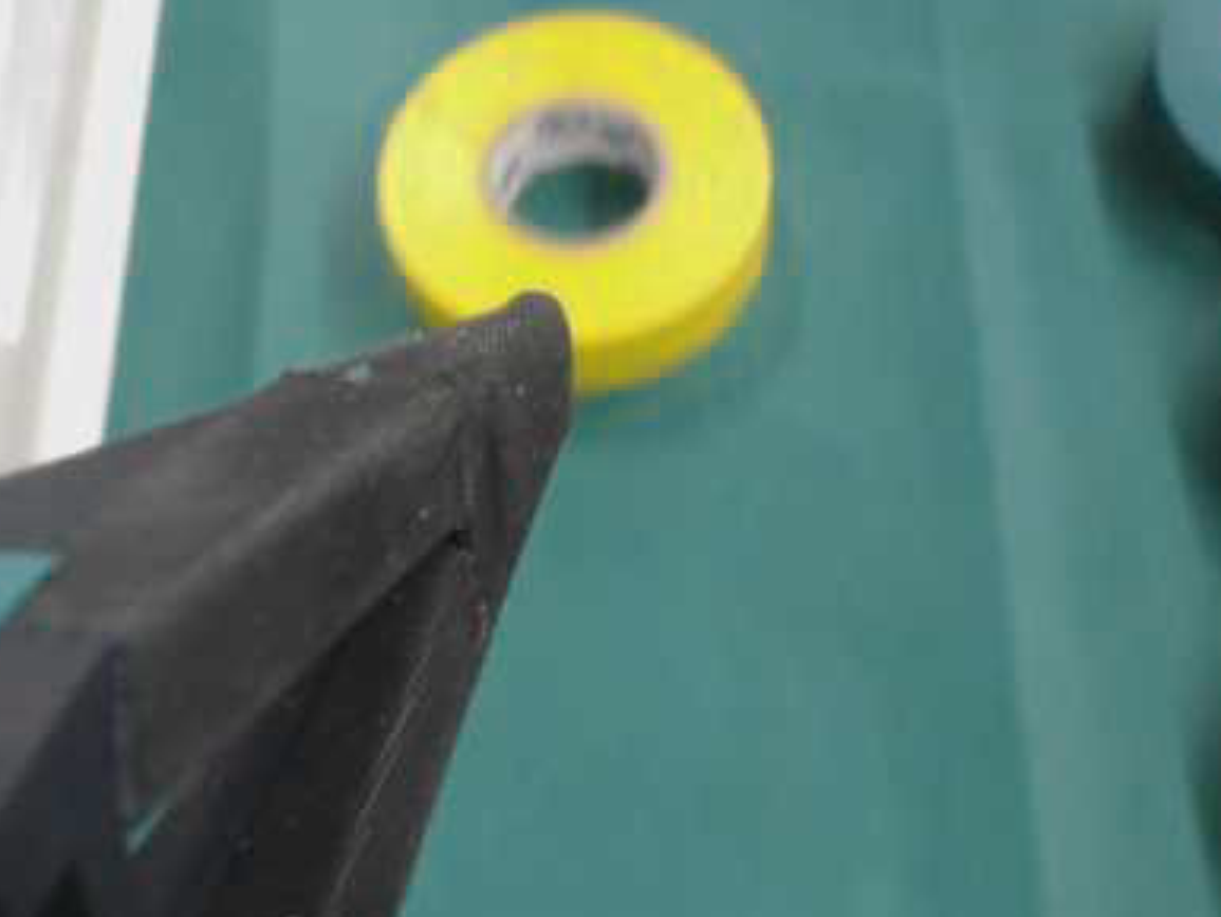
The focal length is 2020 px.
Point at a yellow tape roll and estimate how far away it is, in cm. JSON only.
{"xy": [566, 87], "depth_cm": 40.2}
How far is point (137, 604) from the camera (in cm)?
9.8
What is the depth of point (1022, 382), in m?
0.394
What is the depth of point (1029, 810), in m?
0.349
